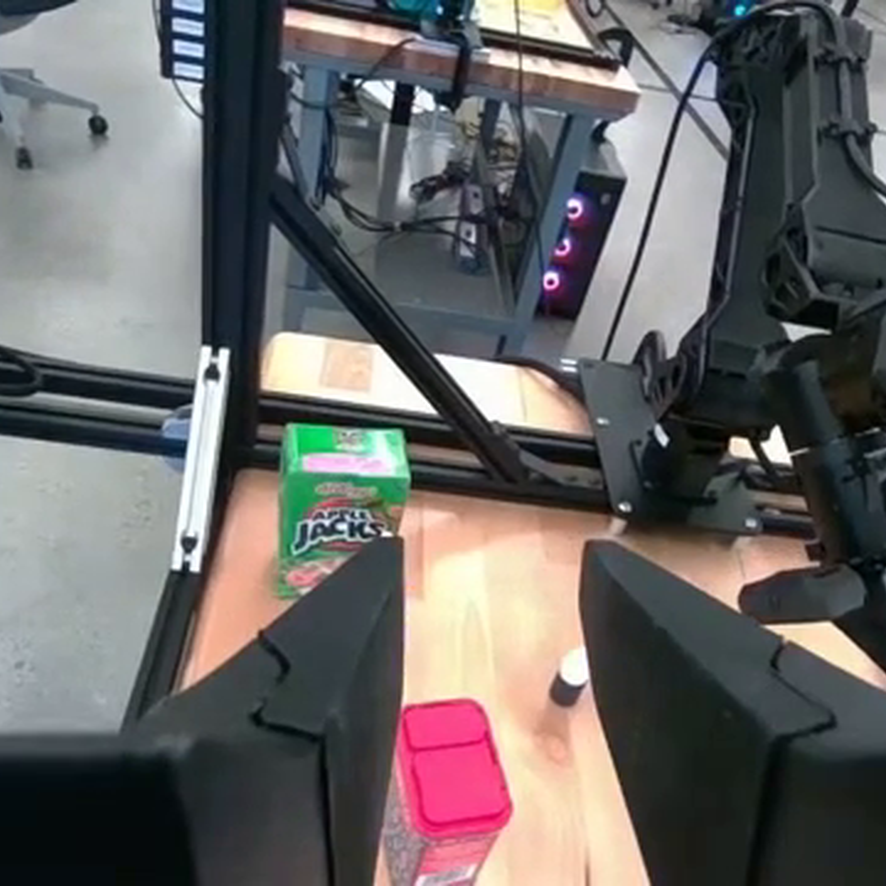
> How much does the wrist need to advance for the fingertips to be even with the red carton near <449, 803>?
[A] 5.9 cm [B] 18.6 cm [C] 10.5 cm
B
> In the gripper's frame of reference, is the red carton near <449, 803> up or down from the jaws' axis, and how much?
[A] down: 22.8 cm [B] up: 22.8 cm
A
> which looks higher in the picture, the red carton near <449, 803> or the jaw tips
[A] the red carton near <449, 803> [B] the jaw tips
B
